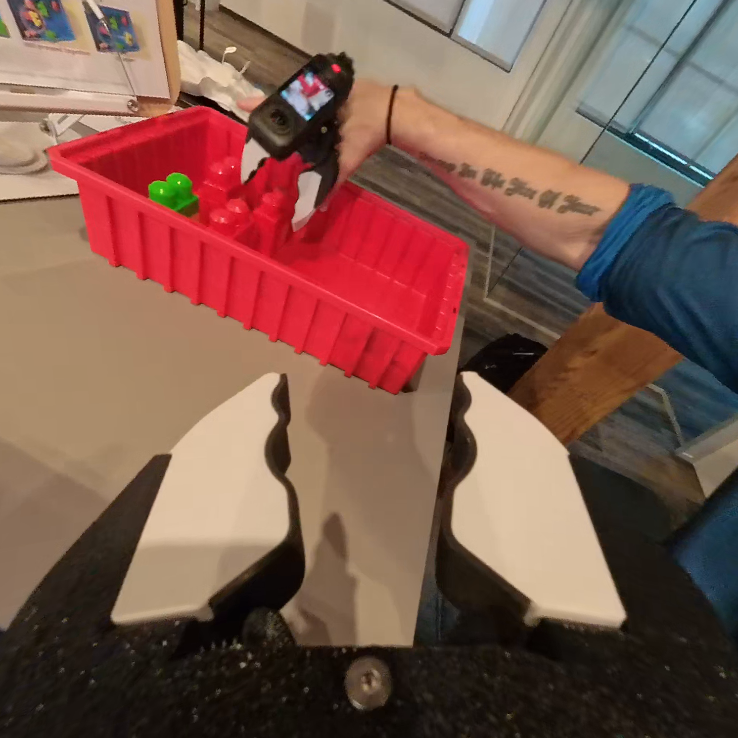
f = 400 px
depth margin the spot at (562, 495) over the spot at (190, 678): 31 millimeters
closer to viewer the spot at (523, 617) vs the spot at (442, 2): the spot at (523, 617)
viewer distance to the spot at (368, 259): 644 millimeters
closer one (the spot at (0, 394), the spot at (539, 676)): the spot at (539, 676)
